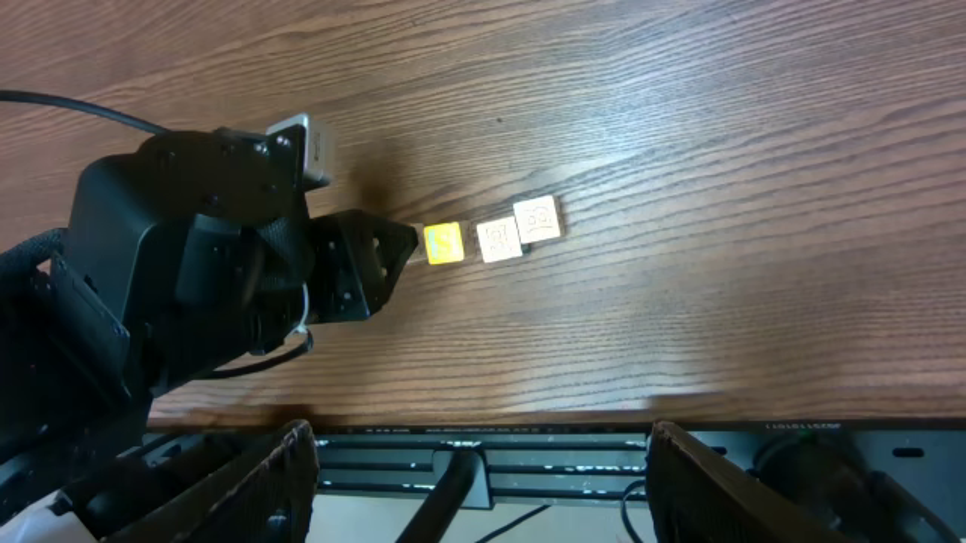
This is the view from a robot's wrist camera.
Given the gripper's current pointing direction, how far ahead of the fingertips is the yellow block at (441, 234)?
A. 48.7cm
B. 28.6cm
B.
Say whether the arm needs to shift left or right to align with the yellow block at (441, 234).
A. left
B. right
A.
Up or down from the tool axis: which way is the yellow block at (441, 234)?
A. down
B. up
A.
